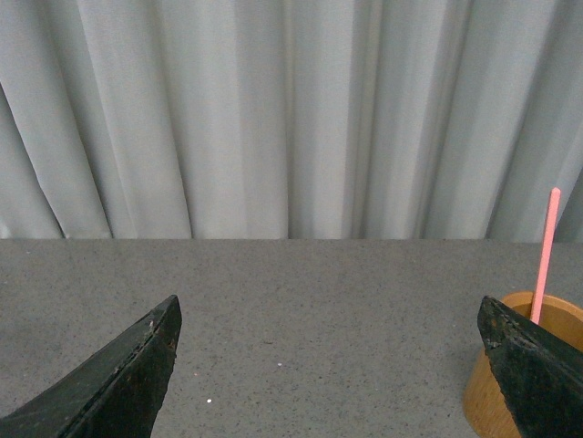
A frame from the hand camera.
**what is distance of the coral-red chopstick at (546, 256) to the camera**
0.311m from the camera.

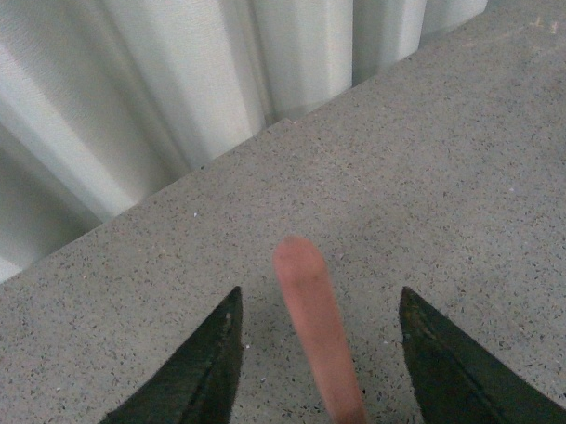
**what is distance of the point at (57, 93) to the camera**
0.251m from the camera.

